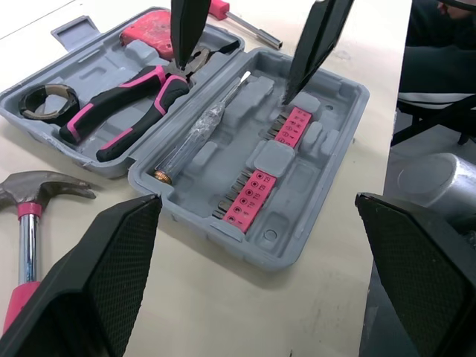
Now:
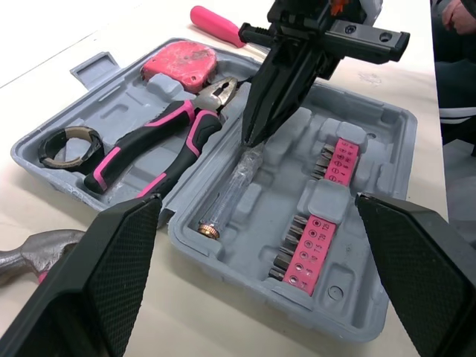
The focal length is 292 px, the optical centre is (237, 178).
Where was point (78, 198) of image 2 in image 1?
[53, 146]
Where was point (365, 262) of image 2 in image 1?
[300, 212]
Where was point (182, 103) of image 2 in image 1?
[154, 67]
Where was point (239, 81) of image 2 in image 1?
[212, 51]
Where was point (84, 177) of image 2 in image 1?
[59, 128]
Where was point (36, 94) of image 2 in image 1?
[21, 53]
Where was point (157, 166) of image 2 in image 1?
[126, 122]
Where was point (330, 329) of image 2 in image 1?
[254, 257]
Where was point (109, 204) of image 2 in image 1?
[81, 153]
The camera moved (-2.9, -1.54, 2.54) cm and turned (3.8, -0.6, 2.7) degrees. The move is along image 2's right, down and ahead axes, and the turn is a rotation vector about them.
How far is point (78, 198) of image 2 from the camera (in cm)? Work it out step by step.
Same point in image 1: (53, 146)
Lens distortion: small
With the camera's turn undone = (53, 146) rotated by (-3.8, 0.6, -2.7) degrees = (57, 174)
Parallax in y = 174 − 198 = -24 px
Pixels from centre = 174 − 178 = -4 px
Depth = (focal length × move down − pixels from centre × move ahead) ÷ parallax = (292 × (-1.54) − (-4) × 2.54) ÷ (-24) = (-449.68 − (-10.16)) ÷ (-24) = -439.52 ÷ (-24) = 18.3 cm
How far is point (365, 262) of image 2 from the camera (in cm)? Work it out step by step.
Same point in image 1: (300, 212)
Lens distortion: small
With the camera's turn undone = (300, 212) rotated by (-3.8, 0.6, -2.7) degrees = (306, 229)
Parallax in x = 306 − 365 = -59 px
Pixels from centre = 306 − 237 = 69 px
Depth = (focal length × move right − pixels from centre × move ahead) ÷ parallax = (292 × (-2.9) − 69 × 2.54) ÷ (-59) = (-846.8 − 175.26) ÷ (-59) = -1022.06 ÷ (-59) = 17.3 cm
